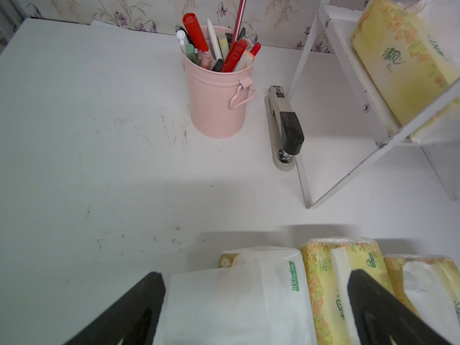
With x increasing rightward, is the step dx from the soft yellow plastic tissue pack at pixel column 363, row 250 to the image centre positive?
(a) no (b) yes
a
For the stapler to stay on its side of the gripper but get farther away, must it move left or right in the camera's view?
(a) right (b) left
a
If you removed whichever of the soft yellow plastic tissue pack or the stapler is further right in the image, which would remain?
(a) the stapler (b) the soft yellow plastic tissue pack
a
